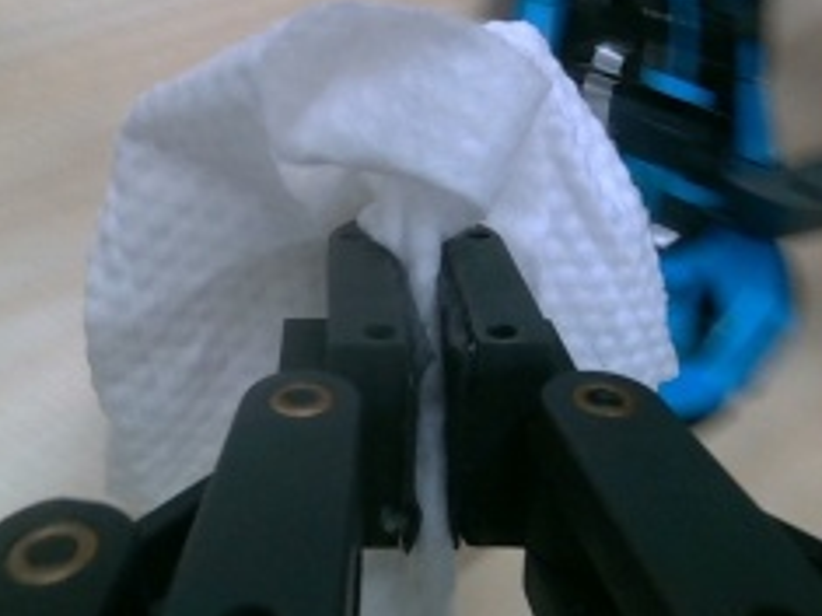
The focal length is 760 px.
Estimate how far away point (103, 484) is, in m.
0.126
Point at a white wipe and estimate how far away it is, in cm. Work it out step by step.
Location: (365, 162)
Endpoints: (90, 295), (615, 162)
Apparent size = √((615 − 90)² + (295 − 162)²) = 542 px
True size ≈ 6.8 cm
Distance from the camera = focal length × true size / apparent size = 760 × 6.8 / 542 = 9.5 cm
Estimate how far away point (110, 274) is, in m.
0.093
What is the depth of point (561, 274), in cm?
9.5
